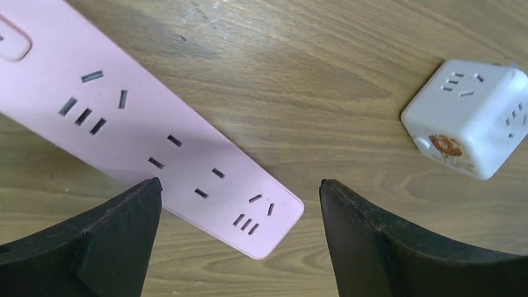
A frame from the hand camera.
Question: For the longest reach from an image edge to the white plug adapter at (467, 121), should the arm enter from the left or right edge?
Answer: left

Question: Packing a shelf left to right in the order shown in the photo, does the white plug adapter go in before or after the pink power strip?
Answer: after

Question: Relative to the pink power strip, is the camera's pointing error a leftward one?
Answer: no

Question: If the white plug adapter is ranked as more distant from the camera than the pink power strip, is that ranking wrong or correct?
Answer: correct

